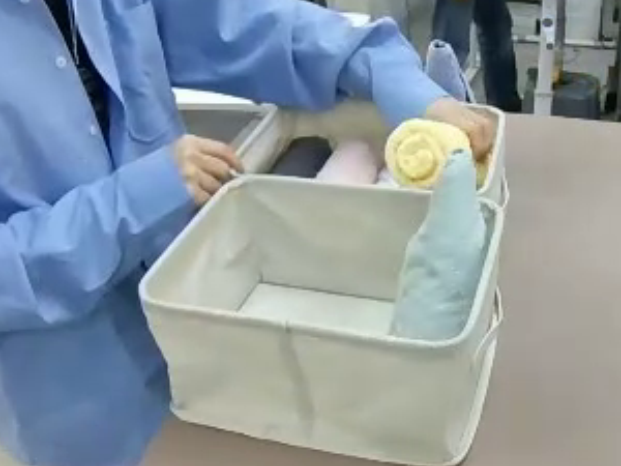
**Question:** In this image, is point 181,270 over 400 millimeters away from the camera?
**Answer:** yes

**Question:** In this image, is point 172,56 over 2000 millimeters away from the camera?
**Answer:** no

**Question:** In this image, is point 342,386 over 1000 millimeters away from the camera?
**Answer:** no

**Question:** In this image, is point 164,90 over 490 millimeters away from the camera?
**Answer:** yes

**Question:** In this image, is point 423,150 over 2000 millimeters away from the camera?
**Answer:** no

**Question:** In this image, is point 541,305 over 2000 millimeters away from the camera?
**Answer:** no

